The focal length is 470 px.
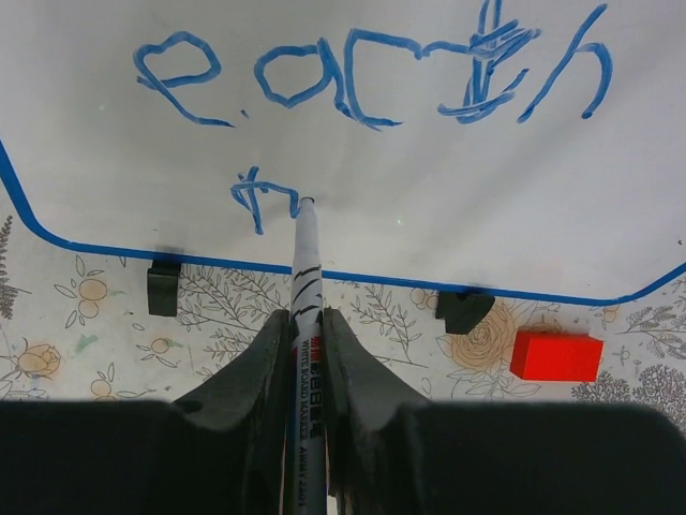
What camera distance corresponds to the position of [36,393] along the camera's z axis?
0.710 ft

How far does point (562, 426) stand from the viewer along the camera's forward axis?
3.4 cm

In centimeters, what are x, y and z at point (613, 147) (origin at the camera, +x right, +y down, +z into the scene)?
(9.3, -3.8, 16.6)

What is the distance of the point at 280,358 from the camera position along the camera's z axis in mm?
101

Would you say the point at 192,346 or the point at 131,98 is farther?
the point at 192,346

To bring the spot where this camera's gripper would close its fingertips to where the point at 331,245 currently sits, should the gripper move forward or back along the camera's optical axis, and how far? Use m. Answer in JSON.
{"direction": "forward", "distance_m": 0.057}

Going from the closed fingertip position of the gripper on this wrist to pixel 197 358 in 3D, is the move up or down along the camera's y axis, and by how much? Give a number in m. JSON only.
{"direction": "down", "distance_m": 0.033}

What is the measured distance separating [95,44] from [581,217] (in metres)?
0.188

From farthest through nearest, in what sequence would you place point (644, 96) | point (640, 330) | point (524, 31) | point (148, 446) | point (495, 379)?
point (640, 330), point (495, 379), point (644, 96), point (524, 31), point (148, 446)

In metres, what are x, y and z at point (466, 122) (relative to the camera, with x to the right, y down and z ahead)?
(0.040, -0.043, 0.153)

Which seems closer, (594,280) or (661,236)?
(661,236)

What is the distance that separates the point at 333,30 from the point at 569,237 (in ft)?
0.471

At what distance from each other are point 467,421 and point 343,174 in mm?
142

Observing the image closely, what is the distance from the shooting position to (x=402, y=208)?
0.616 feet

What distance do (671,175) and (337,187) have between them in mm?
124

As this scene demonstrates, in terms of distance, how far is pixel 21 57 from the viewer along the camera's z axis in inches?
4.76

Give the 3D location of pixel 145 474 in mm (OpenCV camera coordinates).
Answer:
(-13, 15, 30)

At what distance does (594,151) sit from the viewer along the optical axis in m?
0.168

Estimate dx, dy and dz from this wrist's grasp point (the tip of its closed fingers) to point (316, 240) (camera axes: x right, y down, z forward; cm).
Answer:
(0.3, -2.6, 1.3)

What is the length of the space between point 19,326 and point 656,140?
10.86 inches

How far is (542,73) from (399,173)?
5.4 centimetres

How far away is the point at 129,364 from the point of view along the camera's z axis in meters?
0.226

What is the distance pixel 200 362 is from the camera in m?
0.236

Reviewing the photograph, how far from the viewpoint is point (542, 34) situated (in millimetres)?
129

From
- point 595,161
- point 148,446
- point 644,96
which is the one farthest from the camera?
point 595,161

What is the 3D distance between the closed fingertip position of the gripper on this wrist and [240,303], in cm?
9.7

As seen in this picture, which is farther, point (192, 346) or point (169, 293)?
point (192, 346)
